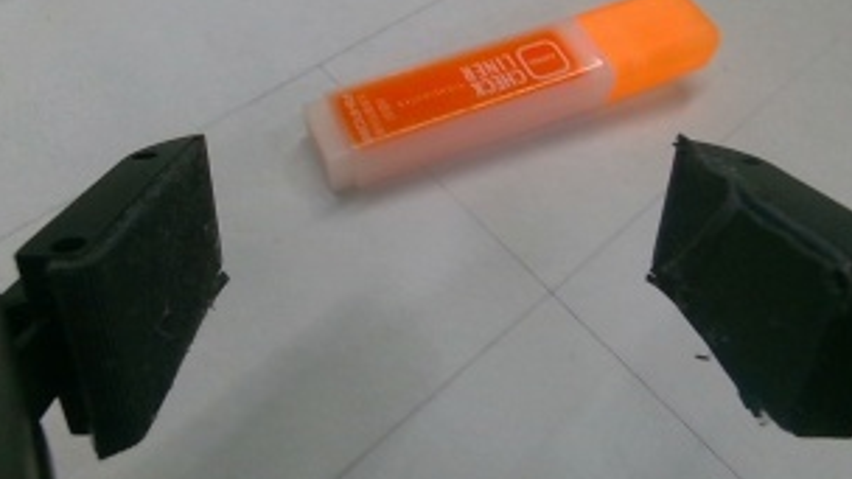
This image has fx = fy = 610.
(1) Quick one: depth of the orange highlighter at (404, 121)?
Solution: 14.9 centimeters.
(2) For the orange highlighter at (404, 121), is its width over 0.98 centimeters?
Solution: Yes.
